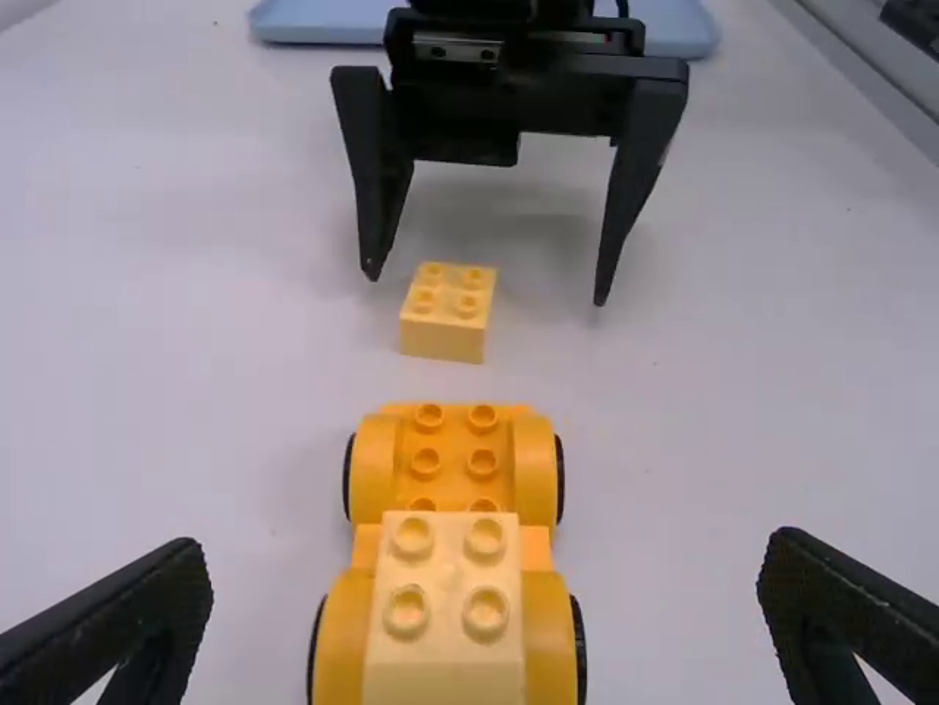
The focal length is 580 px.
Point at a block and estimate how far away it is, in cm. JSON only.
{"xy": [445, 312], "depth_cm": 21.3}
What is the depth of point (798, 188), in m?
0.316
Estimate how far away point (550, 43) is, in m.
0.212
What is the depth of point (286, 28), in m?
0.443
